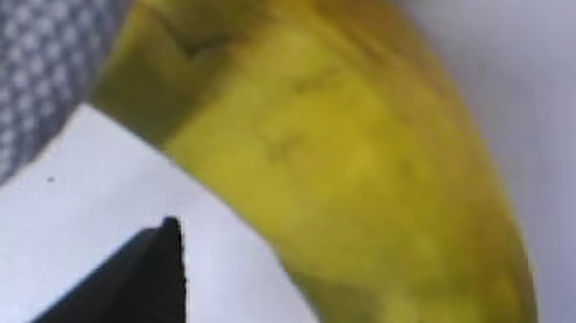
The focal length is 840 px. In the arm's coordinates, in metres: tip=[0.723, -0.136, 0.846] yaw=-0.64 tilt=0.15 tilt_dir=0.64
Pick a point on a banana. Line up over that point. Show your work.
Banana: pixel (311, 154)
Going straight down, the gripper lands at: (390, 279)
Error right in the picture ≈ -0.010 m
Error up in the picture ≈ 0.025 m
Picture right, in the arm's axes = (cos(yaw), sin(yaw)) = (cos(-0.64), sin(-0.64)) = (0.802, -0.597)
Picture up, in the arm's axes = (-sin(yaw), cos(yaw)) = (0.597, 0.802)
Move = error right · picture right + error up · picture up = -0.010 · (0.802, -0.597) + 0.025 · (0.597, 0.802) = (0.007, 0.026) m
New position = tip + move = (0.723, -0.136) + (0.007, 0.026) = (0.730, -0.110) m
Distance to move = √(0.007² + 0.026²) = 0.027 m
Lined up already (within 0.02 m)? 0.027 ≥ 0.02, so no
